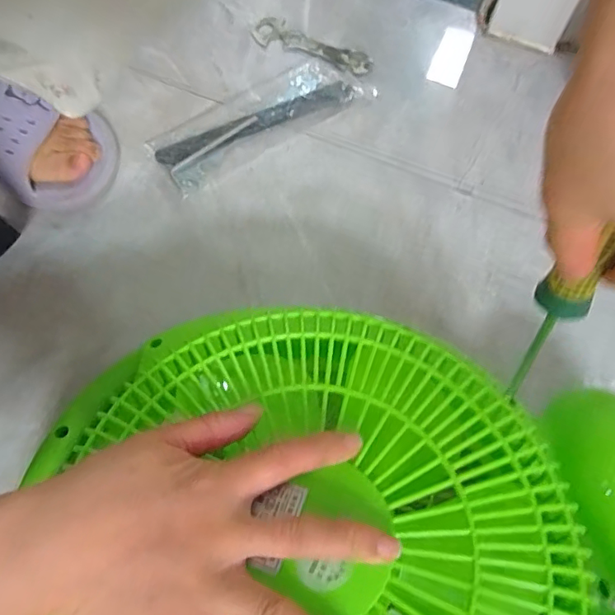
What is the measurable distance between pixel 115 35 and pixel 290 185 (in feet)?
0.855

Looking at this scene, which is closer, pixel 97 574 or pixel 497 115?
pixel 97 574

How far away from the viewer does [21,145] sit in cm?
46.1

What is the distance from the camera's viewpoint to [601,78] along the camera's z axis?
0.517ft

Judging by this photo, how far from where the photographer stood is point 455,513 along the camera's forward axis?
0.831 feet

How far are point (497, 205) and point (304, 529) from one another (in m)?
0.362

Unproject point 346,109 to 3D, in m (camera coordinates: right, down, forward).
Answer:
(0.039, -0.196, 0.520)

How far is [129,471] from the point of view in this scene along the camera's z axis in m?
0.227

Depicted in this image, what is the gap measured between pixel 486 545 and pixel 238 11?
556mm

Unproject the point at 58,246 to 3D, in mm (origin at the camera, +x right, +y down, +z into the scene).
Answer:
(-224, -55, 472)

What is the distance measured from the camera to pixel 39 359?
436 millimetres

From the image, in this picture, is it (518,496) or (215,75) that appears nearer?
(518,496)

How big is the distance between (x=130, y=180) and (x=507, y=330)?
366 mm

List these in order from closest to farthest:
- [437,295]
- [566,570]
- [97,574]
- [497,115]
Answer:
[97,574] → [566,570] → [437,295] → [497,115]

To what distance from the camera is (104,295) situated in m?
0.458

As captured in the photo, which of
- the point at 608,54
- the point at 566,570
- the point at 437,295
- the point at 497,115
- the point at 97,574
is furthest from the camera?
the point at 497,115

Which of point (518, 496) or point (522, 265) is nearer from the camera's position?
point (518, 496)

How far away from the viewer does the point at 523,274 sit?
1.506 feet

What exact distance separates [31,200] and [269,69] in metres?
0.262

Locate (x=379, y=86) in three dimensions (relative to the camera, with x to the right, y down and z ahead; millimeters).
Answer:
(72, -222, 528)

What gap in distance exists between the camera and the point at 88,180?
1.569 feet

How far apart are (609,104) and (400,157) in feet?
1.160

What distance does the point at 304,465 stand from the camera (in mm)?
252
